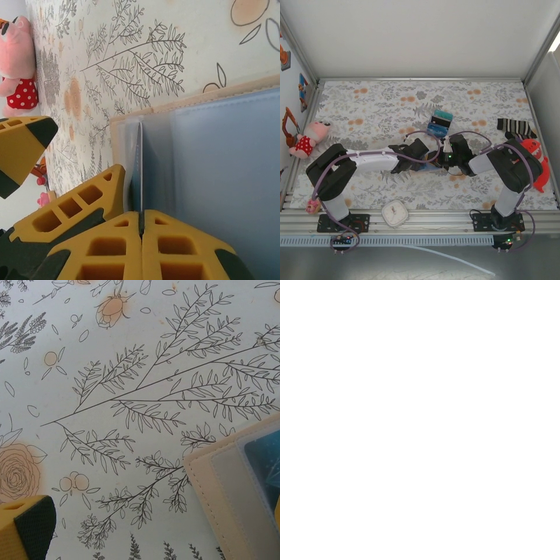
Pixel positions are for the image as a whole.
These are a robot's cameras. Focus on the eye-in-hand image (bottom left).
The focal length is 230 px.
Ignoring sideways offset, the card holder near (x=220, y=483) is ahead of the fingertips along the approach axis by 17 mm.
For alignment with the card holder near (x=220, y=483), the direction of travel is right.
